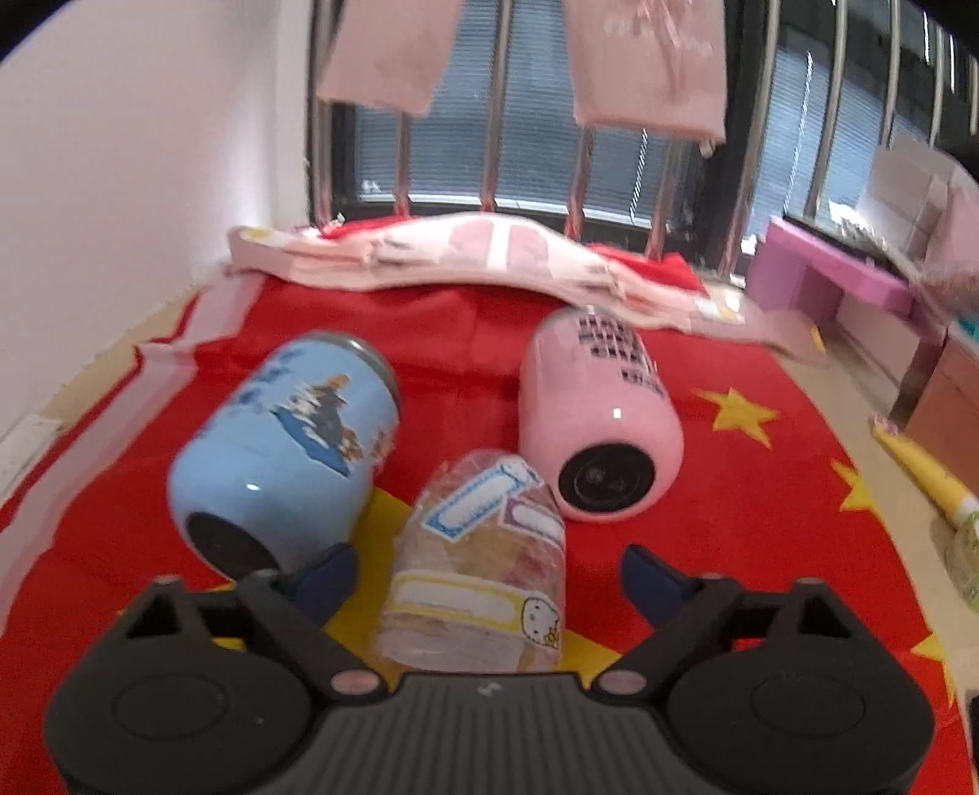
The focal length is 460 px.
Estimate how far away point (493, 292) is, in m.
0.432
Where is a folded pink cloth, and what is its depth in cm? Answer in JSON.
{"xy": [464, 257], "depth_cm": 48.0}
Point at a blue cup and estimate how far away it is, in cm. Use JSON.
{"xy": [287, 446], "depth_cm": 15.2}
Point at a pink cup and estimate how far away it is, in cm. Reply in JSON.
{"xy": [603, 416], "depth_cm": 19.1}
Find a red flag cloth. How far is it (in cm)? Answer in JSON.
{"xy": [764, 539], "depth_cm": 22.6}
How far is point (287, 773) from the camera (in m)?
0.036
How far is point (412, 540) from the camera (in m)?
0.127
